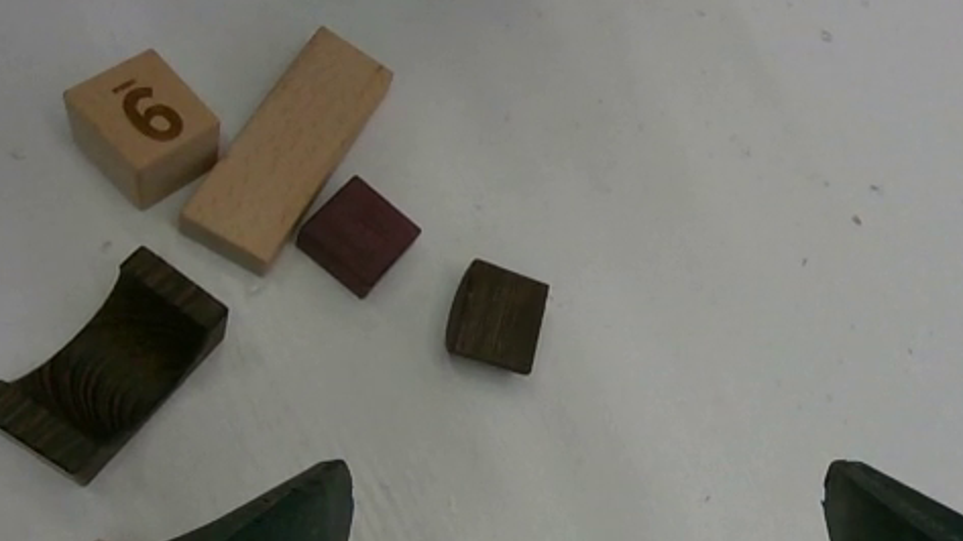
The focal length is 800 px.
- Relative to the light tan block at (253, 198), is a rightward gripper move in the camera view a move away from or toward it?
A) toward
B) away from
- B) away from
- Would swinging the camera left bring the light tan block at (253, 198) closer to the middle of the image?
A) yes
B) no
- A) yes
